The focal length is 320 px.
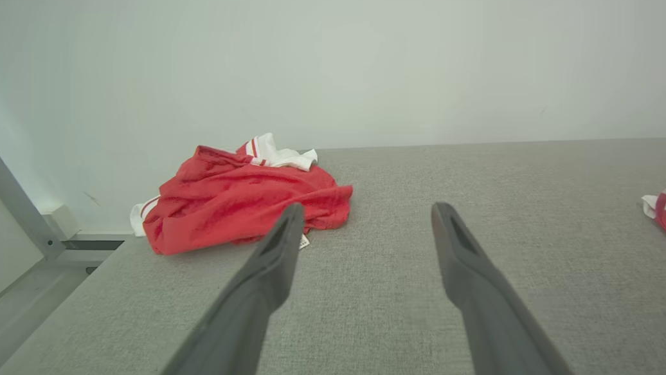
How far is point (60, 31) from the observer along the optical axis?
25.54 inches

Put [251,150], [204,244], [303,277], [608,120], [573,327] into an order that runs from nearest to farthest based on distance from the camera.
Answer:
[573,327], [303,277], [204,244], [251,150], [608,120]

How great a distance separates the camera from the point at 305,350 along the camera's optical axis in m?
0.197

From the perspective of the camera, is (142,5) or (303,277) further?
(142,5)

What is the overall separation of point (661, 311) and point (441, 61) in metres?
0.494

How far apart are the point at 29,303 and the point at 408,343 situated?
0.961 meters

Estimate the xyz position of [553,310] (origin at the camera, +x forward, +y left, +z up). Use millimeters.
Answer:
(187, -147, -83)

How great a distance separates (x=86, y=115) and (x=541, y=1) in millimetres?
927

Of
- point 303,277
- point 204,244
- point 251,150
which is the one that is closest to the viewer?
point 303,277

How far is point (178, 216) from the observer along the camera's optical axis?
1.038 ft

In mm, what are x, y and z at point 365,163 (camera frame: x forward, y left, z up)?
(416, -45, 33)

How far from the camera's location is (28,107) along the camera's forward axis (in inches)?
28.94

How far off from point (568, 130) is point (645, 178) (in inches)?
12.55

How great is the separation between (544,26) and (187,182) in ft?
1.977

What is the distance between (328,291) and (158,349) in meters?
0.125

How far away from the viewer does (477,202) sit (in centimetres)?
29.2

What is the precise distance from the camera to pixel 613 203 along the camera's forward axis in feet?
0.866

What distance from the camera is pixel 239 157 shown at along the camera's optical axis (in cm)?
33.9

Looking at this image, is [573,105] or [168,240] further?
[573,105]

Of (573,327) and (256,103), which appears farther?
(256,103)

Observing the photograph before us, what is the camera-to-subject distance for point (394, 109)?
60.4cm

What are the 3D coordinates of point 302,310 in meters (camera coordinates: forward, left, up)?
(0.222, 0.022, -0.089)

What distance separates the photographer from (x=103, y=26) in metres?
0.630
